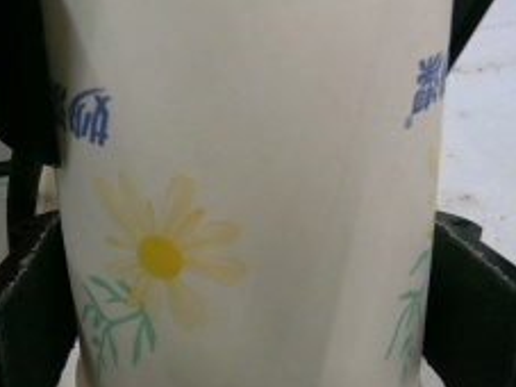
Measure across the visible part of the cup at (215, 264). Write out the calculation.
Actual span ≈ 6.0 cm
Edge pixels: (69, 264), (430, 264)
Apparent span = 430 - 69 = 361 px
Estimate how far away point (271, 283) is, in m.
0.070
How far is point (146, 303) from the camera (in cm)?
7.6
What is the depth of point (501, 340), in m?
0.076
